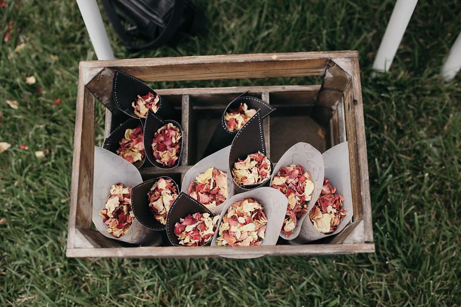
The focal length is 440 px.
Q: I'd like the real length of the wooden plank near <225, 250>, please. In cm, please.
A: 42.3 cm
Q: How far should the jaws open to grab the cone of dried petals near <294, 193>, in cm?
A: 6.5 cm
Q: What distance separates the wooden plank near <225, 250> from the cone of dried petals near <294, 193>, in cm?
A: 14.3 cm
